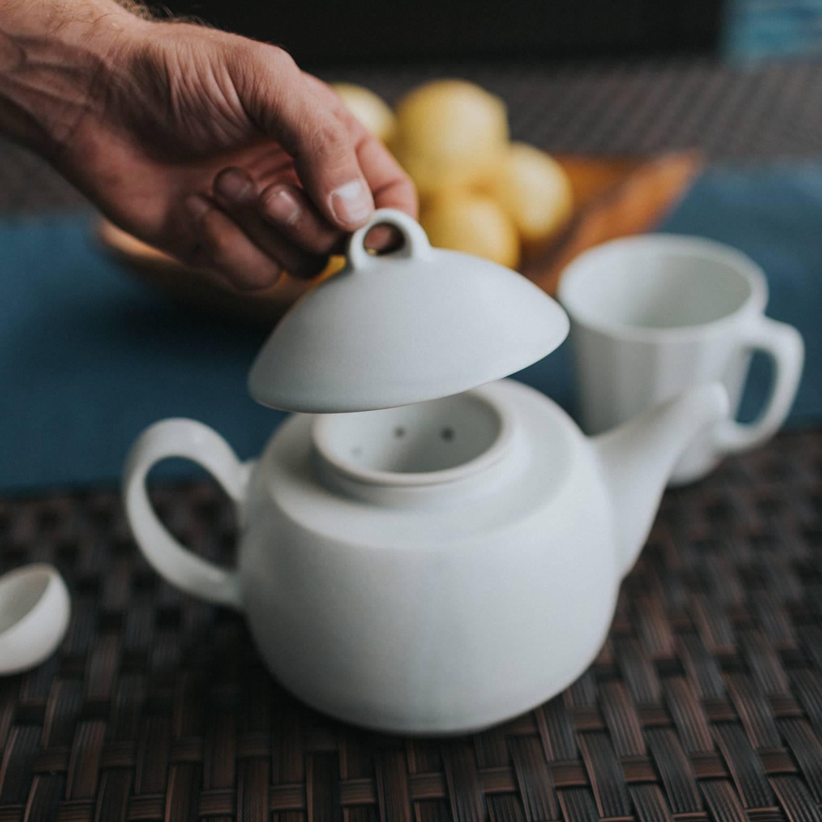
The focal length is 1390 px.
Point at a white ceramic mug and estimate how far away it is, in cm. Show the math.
Location: (675, 335)
Opposite edges: (566, 269), (788, 409)
Size in the image = sqrt((788 - 566)**2 + (409 - 269)**2) = 262 px
Actual size ~ 11.9 cm
Depth = focal length * actual size / size in the image = 1390 * 11.9 / 262 = 63.1 cm
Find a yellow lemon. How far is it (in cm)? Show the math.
Location: (449, 134)
Opposite edges: (396, 157), (504, 110)
Size in the image = sqrt((504 - 396)**2 + (157 - 110)**2) = 118 px
Actual size ~ 6.2 cm
Depth = focal length * actual size / size in the image = 1390 * 6.2 / 118 = 73.0 cm
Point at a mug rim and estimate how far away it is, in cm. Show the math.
Location: (675, 246)
Opposite edges: (556, 294), (767, 281)
Size in the image = sqrt((767 - 556)**2 + (294 - 281)**2) = 211 px
Actual size ~ 9.7 cm
Depth = focal length * actual size / size in the image = 1390 * 9.7 / 211 = 63.9 cm
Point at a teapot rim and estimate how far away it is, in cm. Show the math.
Location: (421, 476)
Opposite edges: (322, 461), (513, 436)
Size in the image = sqrt((513 - 322)**2 + (461 - 436)**2) = 193 px
Actual size ~ 6.7 cm
Depth = focal length * actual size / size in the image = 1390 * 6.7 / 193 = 48.3 cm
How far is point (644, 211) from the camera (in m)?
0.769
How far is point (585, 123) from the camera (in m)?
0.963
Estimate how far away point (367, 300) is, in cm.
46.5
